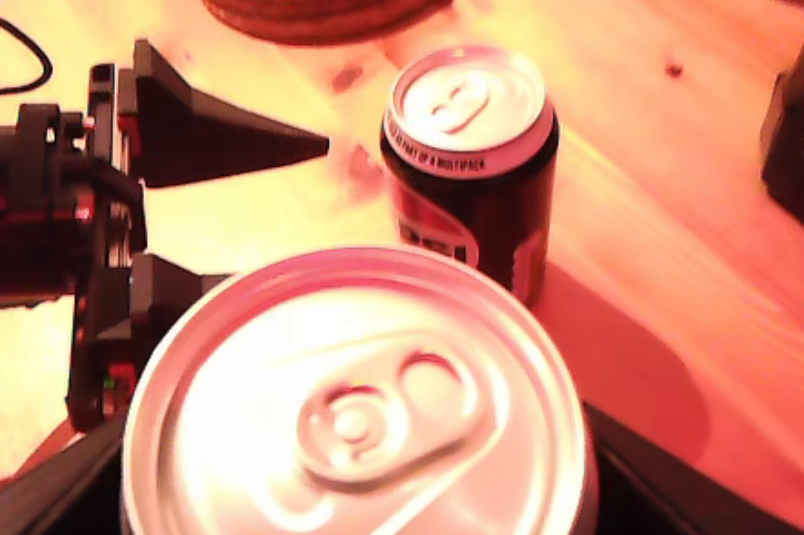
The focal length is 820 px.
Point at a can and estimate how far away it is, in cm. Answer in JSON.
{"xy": [361, 488], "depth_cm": 9.4}
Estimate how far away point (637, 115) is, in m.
0.429
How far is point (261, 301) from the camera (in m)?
0.114
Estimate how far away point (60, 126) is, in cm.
29.1
